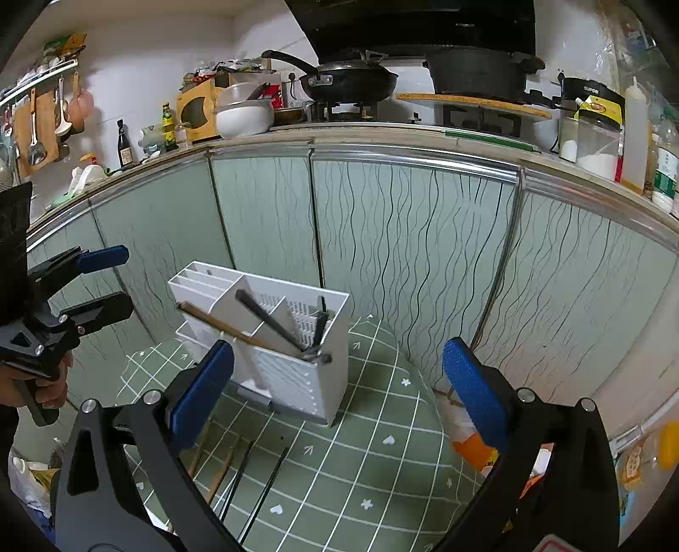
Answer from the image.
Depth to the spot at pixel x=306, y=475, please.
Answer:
25.5 cm
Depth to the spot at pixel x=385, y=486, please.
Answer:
23.7 cm
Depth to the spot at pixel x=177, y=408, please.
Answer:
6.3 cm
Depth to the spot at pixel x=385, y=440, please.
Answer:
29.5 cm
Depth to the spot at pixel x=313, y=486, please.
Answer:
24.1 cm
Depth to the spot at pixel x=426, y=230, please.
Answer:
50.0 cm
